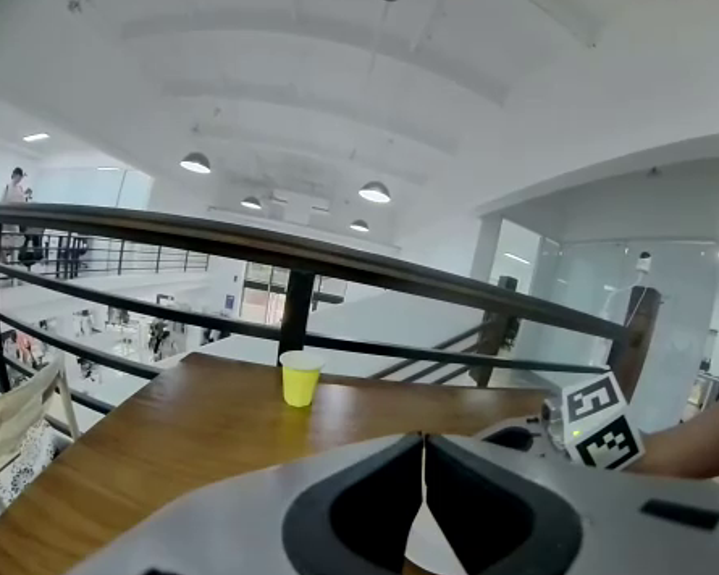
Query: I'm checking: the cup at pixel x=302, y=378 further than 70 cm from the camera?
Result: Nope.
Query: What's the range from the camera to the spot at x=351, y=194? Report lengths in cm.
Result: 519.0 cm.
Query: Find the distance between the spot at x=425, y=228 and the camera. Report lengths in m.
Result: 4.365 m.
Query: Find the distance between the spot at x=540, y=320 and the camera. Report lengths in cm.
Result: 65.0 cm.
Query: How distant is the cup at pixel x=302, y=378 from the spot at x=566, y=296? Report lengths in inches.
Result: 165.3 in.
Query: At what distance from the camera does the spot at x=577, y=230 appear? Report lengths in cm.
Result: 277.1 cm.
